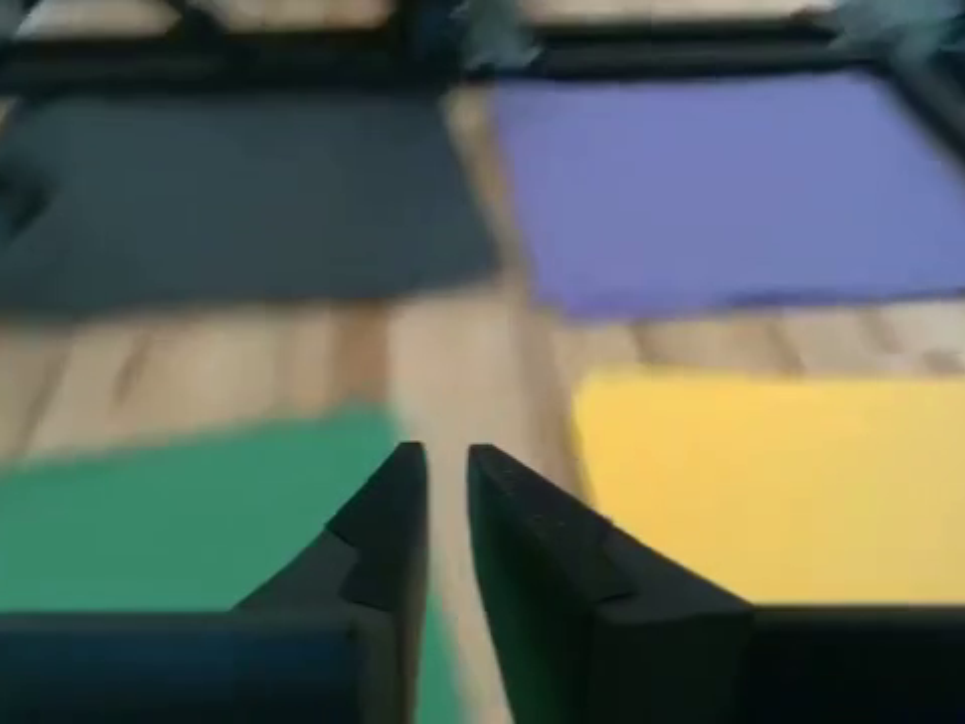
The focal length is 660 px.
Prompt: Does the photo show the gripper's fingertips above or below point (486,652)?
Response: above

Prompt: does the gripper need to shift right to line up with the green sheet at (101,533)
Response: nope

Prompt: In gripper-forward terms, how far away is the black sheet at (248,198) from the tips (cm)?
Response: roughly 34.1 cm

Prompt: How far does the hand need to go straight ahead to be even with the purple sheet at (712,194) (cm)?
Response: roughly 35.0 cm

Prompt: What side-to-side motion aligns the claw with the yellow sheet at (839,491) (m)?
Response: 0.198 m to the right

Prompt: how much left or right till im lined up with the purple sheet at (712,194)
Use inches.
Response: 7.9 in to the right

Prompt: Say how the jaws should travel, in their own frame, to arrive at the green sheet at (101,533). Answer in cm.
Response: 14.1 cm to the left, 11.7 cm down, 15.1 cm forward

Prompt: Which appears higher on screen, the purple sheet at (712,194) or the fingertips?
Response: the purple sheet at (712,194)

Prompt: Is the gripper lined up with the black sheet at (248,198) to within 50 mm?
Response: nope

